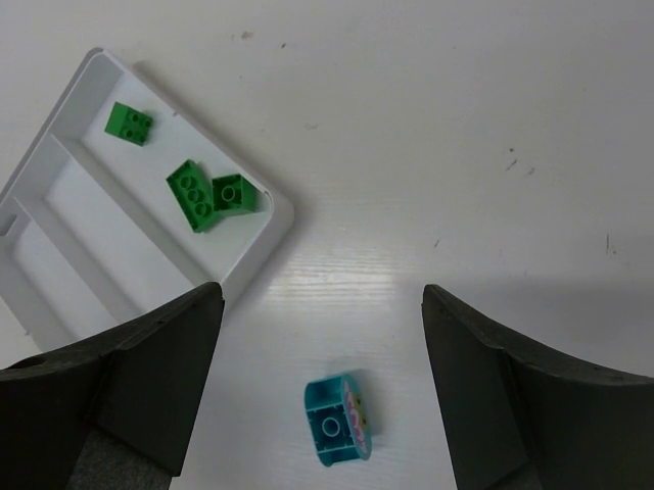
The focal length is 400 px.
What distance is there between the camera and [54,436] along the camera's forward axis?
0.208ft

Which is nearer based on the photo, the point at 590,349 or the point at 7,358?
the point at 590,349

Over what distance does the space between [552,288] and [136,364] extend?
0.278 metres

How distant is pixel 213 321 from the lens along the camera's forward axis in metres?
0.141

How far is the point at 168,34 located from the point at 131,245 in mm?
223

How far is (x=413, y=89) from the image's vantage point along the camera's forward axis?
32.8cm

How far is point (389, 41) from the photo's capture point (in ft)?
1.106

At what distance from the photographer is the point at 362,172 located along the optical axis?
1.100ft

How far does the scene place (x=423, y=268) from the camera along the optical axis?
31.3 centimetres

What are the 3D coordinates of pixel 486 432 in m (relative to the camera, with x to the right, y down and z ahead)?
(0.033, 0.041, 0.087)

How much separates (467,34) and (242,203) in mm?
228

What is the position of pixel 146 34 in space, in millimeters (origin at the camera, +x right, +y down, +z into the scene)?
(-202, -222, 423)

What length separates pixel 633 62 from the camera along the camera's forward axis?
0.279 meters

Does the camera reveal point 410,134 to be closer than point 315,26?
Yes

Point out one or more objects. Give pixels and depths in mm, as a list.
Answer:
- cyan lego [338, 421]: 284 mm

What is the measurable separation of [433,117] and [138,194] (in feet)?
0.968

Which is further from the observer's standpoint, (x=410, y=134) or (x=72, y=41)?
(x=72, y=41)

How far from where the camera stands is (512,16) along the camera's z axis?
30.7 cm
